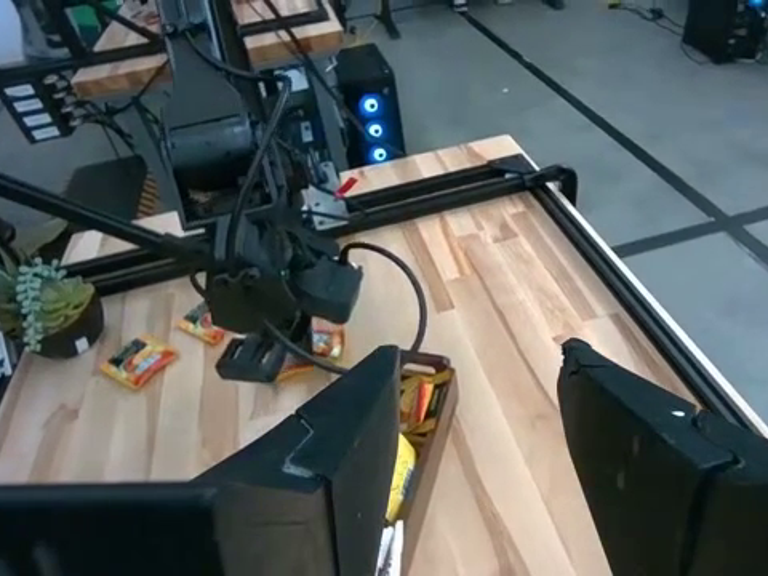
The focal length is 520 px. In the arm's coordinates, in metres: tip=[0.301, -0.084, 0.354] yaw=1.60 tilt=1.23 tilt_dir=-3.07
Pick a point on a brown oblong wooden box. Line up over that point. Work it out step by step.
Brown oblong wooden box: pixel (429, 453)
Spot straight below the gripper: below the picture
Gap right in the picture ≈ -0.062 m
Gap up in the picture ≈ 0.185 m
Picture right, in the arm's axes = (cos(yaw), sin(yaw)) = (cos(1.60), sin(1.60)) = (-0.029, 1.000)
Picture up, in the arm's axes = (-sin(yaw), cos(yaw)) = (-1.000, -0.029)
Move = gap right × picture right + gap up × picture up = -0.062 × (-0.029, 1.000) + 0.185 × (-1.000, -0.029) = (-0.183, -0.067) m
New position = tip + move = (0.301, -0.084) + (-0.183, -0.067) = (0.118, -0.151) m
Distance to move = √((-0.183)² + (-0.067)²) = 0.195 m
Lined up already (within 0.02 m)? 0.195 ≥ 0.02, so no
